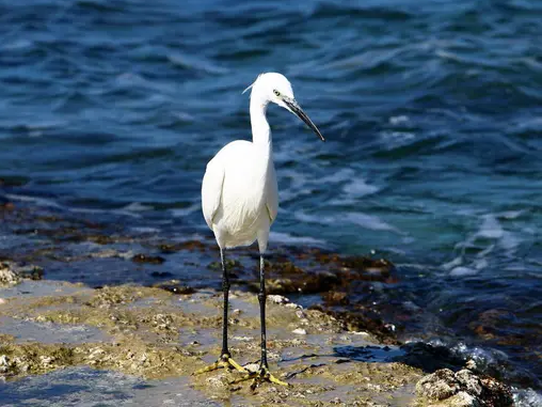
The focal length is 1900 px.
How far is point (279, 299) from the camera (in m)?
14.79
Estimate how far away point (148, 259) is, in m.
17.67
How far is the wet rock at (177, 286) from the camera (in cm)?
1588.3
